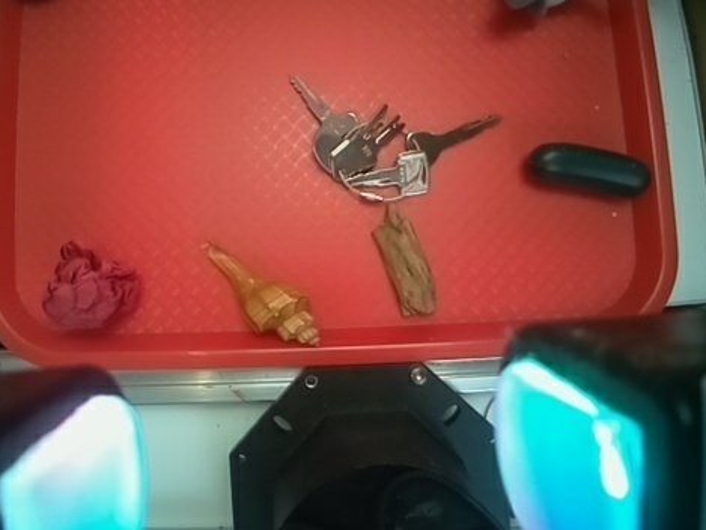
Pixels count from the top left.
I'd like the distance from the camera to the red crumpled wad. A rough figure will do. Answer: 27 cm
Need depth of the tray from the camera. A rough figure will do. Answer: 29 cm
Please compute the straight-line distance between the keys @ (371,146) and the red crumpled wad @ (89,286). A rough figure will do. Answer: 18 cm
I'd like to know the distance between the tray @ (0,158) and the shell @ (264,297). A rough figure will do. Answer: 18 cm
